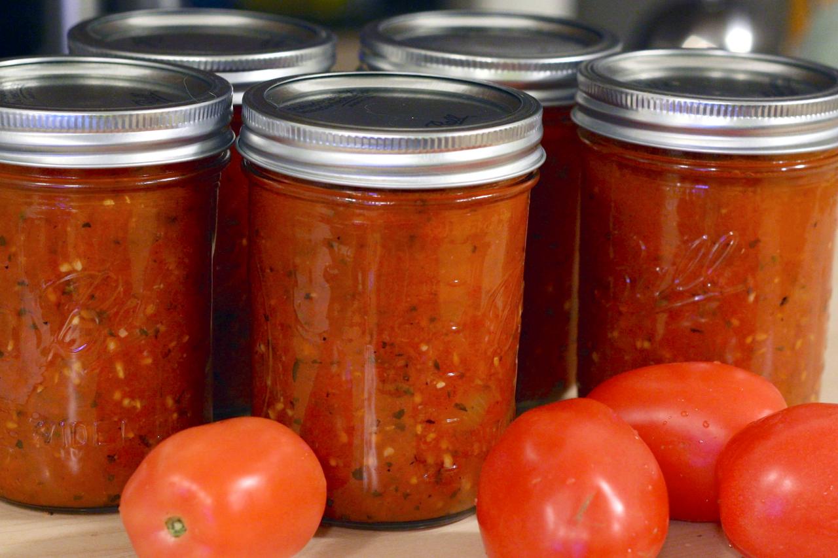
How long would a straight line from the glass mason jar at (x=389, y=280) to the spot at (x=681, y=220) be?
10.2 centimeters.

Quick check: how far is the red tomato at (x=689, y=422) from the silver metal lid at (x=391, y=130)?
12.8 centimeters.

Let me know the depth of the silver metal lid at (x=391, y=130).
45.4 centimeters.

The red tomato at (x=689, y=422) closer than 86 centimeters to the lens? Reply YES or NO.
YES.

The spot at (x=513, y=148) closer than 100 centimeters to the lens? Reply YES or NO.
YES.

From this vantage point, how far off is the glass mason jar at (x=389, y=280)?
46.7 centimeters.

